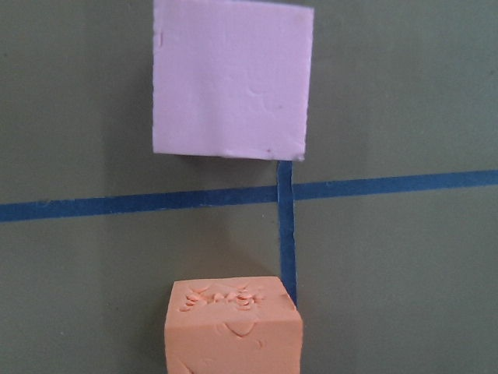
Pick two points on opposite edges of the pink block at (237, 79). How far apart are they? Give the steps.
Real span ≈ 6.3 cm
Edge pixels: (153, 75), (309, 83)
Span in pixels = sqrt((309 - 153)^2 + (83 - 75)^2) = 156 px
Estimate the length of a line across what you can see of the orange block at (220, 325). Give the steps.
Real span ≈ 6.0 cm
Edge pixels: (165, 325), (302, 325)
Span in pixels = 302 - 165 = 137 px
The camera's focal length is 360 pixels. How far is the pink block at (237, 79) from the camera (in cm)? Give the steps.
Distance from the camera = focal length * real span / span in pixels = 360 * 6.3 / 156 = 14.5 cm
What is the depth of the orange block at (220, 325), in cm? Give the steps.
Distance from the camera = focal length * real span / span in pixels = 360 * 6.0 / 137 = 15.8 cm
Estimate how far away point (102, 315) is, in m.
0.21
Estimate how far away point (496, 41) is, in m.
0.22
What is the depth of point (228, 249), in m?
0.21
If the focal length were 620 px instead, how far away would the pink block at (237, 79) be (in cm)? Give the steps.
Distance from the camera = focal length * real span / span in pixels = 620 * 6.3 / 156 = 25.0 cm
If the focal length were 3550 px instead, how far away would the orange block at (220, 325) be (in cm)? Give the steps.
Distance from the camera = focal length * real span / span in pixels = 3550 * 6.0 / 137 = 155.5 cm
